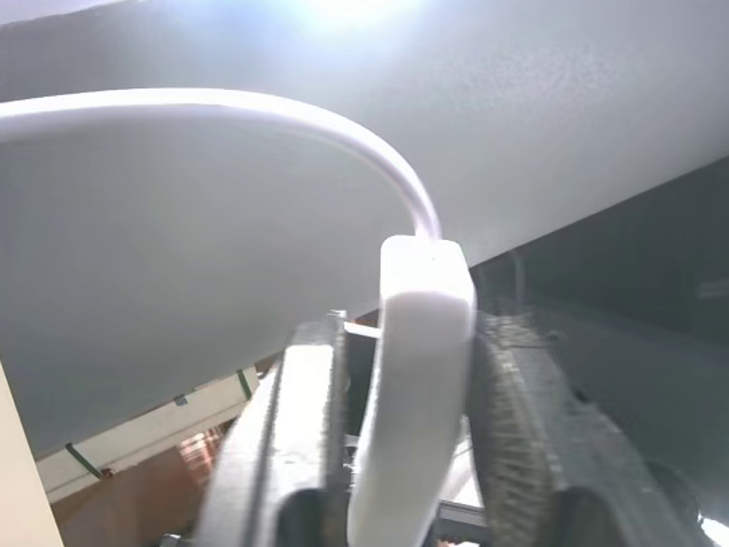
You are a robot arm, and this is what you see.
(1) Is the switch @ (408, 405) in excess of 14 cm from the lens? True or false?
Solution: false
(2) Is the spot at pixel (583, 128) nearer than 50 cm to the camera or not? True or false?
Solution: false
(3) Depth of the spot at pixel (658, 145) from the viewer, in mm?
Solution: Close to 952 mm.
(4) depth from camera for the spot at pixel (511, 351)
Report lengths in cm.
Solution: Estimated at 8.0 cm.
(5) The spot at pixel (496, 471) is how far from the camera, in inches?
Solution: Looks like 2.8 in.
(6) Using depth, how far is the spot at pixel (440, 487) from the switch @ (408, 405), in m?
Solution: roughly 0.020 m
